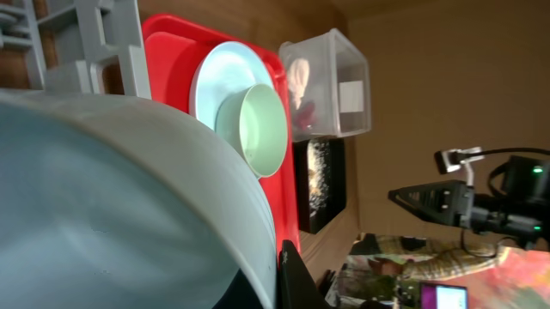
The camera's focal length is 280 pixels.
1. Find the real distance, not the image one, between the point at x=361, y=226 and the point at x=427, y=83. [mm] A rough figure will do. Number only.
559
2. From where this photo was taken, how far away is the point at x=333, y=186, in mm? A rough figure will do. Number only.
746
3. Give an estimate of the distance between the point at x=389, y=81 and the point at x=333, y=186. [mm] A rough figure will do. Number only.
438
4. How far does the point at x=431, y=269 sit from the point at x=52, y=77, in mm? A rough figure will do. Number only.
2223
5. Work out how far the point at x=361, y=226 is from the camera's viewpoint. [mm] A rough figure will do. Number only.
1076
